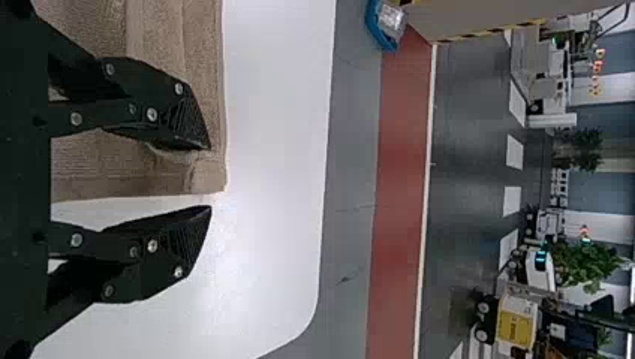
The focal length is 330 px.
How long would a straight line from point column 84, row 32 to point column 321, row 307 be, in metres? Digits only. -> 1.71
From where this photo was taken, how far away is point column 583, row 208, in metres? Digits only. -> 12.38
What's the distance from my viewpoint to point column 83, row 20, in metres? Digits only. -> 0.20
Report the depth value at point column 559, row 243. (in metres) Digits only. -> 7.76
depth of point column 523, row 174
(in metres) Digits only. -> 7.41
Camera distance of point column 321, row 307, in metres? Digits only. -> 1.72
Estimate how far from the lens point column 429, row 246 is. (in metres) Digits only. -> 2.97
